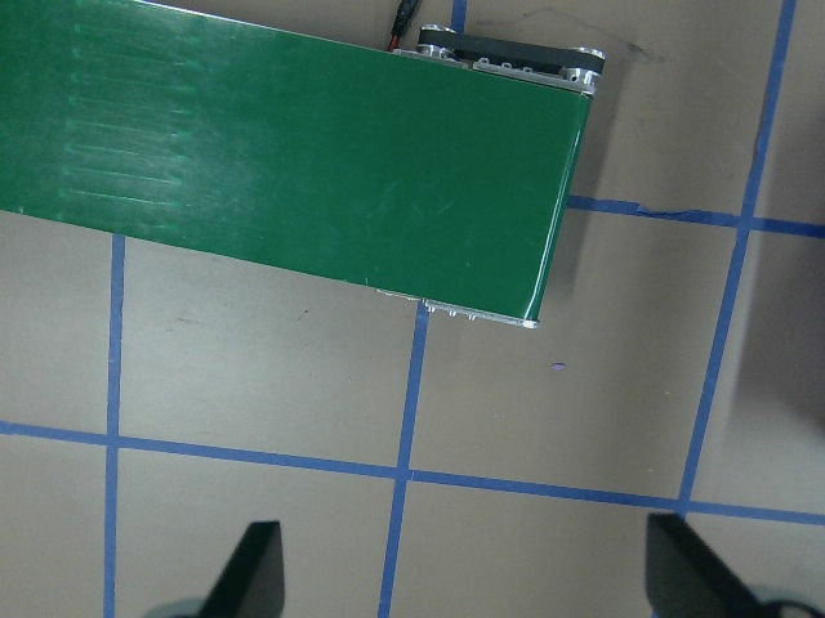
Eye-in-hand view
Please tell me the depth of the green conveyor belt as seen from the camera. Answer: ~39.4 cm
